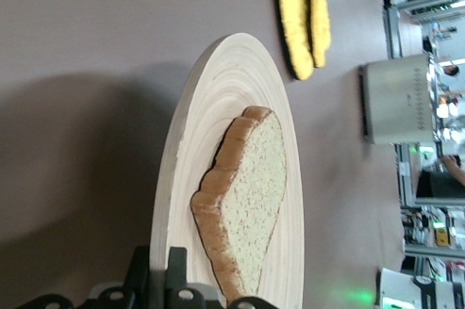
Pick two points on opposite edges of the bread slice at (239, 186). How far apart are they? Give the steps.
True span ≈ 13.4 cm
Edge pixels: (215, 275), (262, 107)
Apparent span = √((262 - 215)² + (275 - 107)²) = 174 px
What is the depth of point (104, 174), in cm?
26.9
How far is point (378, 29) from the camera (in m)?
1.454
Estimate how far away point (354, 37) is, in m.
1.051
